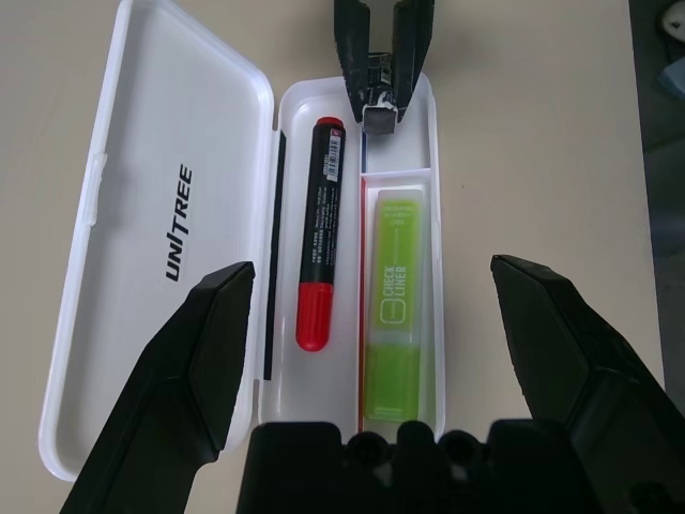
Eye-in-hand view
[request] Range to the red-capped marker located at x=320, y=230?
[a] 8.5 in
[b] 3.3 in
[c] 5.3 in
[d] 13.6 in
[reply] [a]
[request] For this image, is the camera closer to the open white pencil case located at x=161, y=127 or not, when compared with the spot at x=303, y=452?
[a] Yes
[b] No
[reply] [b]
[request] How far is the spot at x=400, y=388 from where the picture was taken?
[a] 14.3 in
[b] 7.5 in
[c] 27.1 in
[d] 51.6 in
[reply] [b]
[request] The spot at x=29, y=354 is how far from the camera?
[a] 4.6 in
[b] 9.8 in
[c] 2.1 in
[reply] [b]
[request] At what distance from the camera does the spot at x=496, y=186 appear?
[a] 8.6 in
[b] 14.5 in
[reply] [a]
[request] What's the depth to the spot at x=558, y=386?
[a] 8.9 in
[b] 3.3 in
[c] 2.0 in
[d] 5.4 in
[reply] [b]
